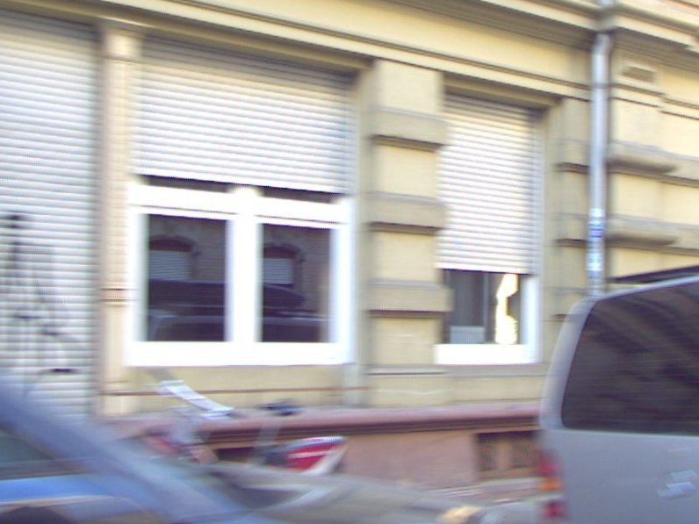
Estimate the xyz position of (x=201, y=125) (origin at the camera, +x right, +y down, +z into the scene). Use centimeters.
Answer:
(-110, -96, 648)

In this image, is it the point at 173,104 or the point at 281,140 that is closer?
the point at 173,104

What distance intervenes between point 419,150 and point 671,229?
274 cm

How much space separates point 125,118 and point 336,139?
1.82 m

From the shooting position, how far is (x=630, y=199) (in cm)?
818

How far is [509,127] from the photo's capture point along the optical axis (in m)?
8.08

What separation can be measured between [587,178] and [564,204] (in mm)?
307

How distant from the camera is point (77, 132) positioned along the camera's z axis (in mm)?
6029

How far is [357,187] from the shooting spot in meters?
6.99

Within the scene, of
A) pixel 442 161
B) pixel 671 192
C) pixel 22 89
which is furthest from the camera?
pixel 671 192

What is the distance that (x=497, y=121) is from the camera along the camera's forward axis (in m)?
8.12

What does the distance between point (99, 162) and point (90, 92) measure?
0.50m

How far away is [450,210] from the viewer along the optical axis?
766cm

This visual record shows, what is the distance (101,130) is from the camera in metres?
6.04

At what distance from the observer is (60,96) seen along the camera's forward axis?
593cm

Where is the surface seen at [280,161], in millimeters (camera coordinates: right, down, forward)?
(-543, -754, 6814)

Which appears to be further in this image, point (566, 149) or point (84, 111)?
point (566, 149)

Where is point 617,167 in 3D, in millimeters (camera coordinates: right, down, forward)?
(2488, -837, 8133)

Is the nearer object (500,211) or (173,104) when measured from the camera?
(173,104)

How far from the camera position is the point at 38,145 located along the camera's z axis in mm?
5815

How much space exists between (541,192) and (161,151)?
3.65 metres

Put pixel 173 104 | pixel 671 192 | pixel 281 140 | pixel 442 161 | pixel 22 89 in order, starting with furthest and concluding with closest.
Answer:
pixel 671 192, pixel 442 161, pixel 281 140, pixel 173 104, pixel 22 89

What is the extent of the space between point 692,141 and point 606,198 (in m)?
1.44
